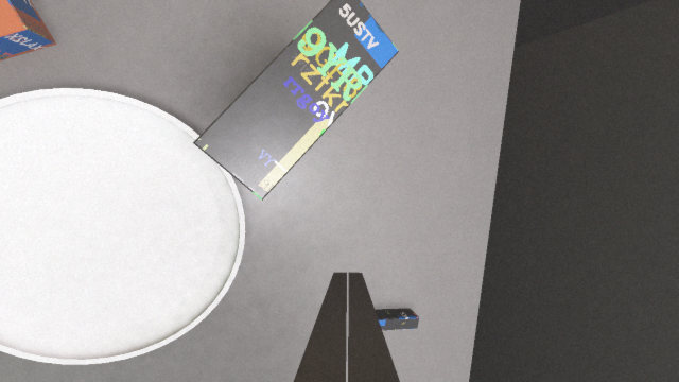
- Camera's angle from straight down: 20°
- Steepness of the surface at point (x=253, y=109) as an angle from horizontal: 0°
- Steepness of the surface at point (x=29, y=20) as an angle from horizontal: 90°
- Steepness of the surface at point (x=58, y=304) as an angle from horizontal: 0°
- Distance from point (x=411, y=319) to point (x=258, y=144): 30.2 cm
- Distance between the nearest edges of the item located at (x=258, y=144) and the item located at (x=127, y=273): 0.8 cm
